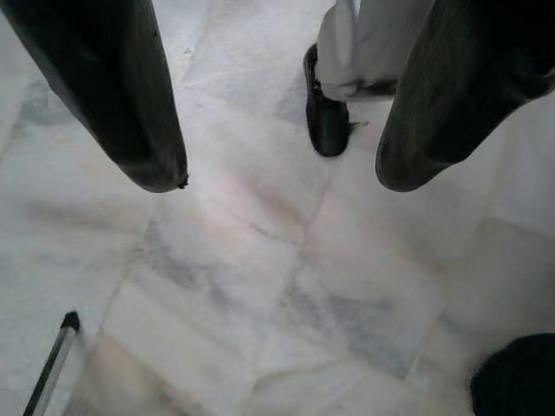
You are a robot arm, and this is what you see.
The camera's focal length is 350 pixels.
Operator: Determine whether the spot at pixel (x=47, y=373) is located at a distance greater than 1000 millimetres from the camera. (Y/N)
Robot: N
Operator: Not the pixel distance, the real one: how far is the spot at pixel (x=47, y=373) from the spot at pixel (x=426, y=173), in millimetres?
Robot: Close to 679 millimetres.
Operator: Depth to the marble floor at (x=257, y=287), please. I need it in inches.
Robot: Maybe 24.7 inches.
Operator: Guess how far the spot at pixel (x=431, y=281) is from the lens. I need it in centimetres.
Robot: 60.4 centimetres or so.
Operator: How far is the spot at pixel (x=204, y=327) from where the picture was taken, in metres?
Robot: Approximately 0.635 metres.
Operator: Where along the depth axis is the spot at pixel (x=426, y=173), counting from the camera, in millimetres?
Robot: Depth: 87 millimetres.
